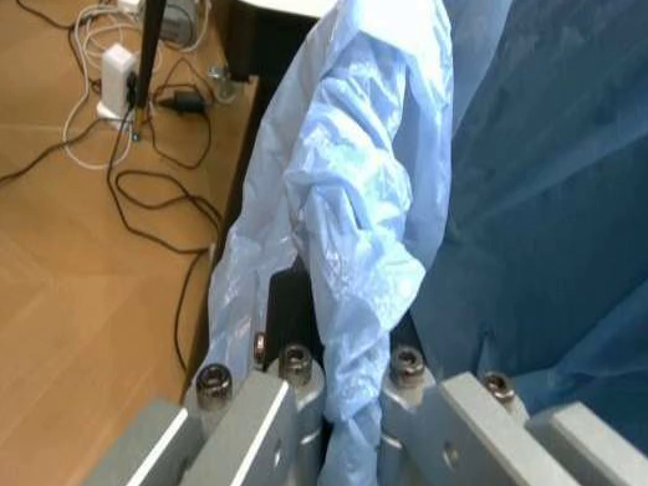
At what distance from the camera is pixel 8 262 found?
0.85 meters

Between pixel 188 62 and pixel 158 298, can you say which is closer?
pixel 158 298

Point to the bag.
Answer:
(366, 226)

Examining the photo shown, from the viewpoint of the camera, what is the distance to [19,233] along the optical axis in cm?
89.2

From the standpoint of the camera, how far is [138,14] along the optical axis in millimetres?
1428

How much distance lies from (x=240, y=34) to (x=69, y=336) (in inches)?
31.17

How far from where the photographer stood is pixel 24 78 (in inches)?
44.02

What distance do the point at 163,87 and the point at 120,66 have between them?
24.8 centimetres

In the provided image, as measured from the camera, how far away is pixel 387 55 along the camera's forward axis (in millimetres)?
111

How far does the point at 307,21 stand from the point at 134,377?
2.521 ft

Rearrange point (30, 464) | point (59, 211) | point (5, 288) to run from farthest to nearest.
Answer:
point (59, 211) → point (5, 288) → point (30, 464)

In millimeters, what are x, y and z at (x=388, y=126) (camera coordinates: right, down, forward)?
(17, -24, 112)

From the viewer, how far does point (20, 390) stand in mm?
740

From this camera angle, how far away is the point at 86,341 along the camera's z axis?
83.4 cm

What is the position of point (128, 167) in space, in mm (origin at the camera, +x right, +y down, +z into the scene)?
(-549, -160, 1105)

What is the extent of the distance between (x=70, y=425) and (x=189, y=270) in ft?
1.25

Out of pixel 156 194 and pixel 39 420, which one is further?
pixel 156 194

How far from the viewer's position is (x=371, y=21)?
0.11 m
